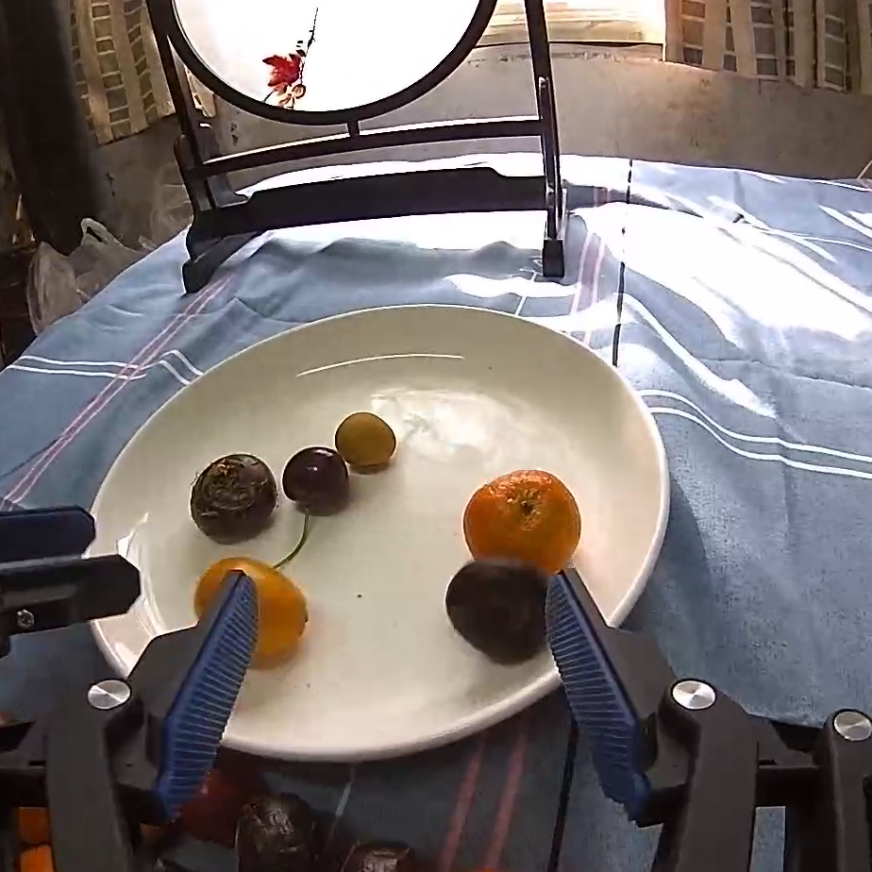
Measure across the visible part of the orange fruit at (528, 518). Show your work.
Actual size ~ 4.3 cm
Edges: (467, 504), (580, 531)
Size in pixels = sqrt((580 - 467)**2 + (531 - 504)**2) = 116 px
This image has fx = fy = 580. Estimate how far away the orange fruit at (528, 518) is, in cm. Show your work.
Distance from the camera = focal length * actual size / size in pixels = 580 * 4.3 / 116 = 21.5 cm
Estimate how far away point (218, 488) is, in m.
0.256
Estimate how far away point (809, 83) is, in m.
0.652
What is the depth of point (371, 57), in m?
0.420
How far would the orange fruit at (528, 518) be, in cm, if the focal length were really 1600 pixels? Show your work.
Distance from the camera = focal length * actual size / size in pixels = 1600 * 4.3 / 116 = 59.3 cm
